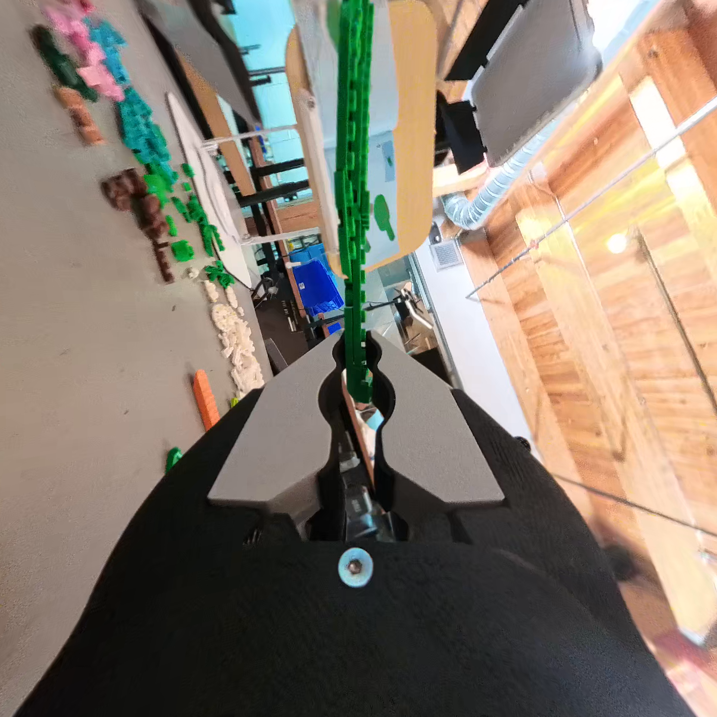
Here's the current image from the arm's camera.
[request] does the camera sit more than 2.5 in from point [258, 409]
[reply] yes
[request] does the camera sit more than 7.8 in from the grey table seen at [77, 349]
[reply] no
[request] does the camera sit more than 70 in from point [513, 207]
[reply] yes
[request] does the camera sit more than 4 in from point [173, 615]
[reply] no
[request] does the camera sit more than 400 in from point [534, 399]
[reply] no
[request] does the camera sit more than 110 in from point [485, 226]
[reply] yes
